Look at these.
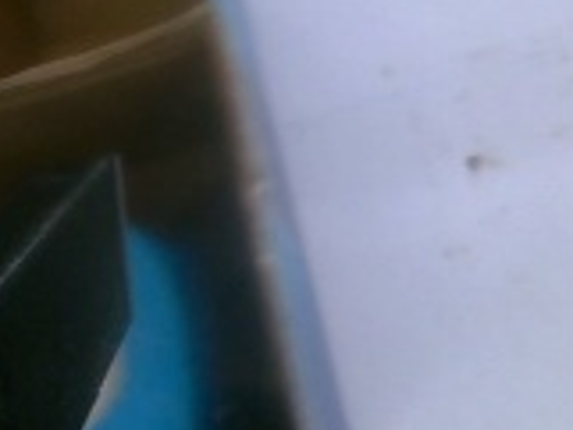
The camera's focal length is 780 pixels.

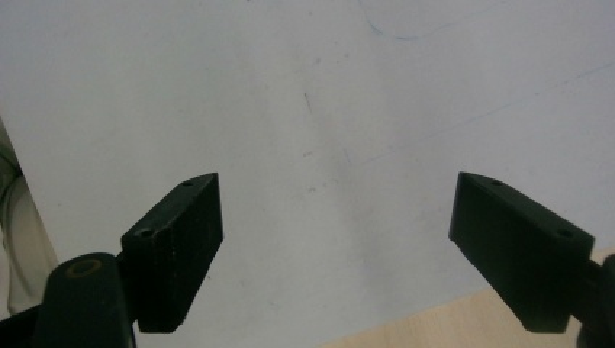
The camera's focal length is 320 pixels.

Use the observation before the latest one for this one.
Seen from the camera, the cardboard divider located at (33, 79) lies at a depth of 190 millimeters.
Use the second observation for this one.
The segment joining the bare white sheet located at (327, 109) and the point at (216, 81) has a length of 88 millimeters.
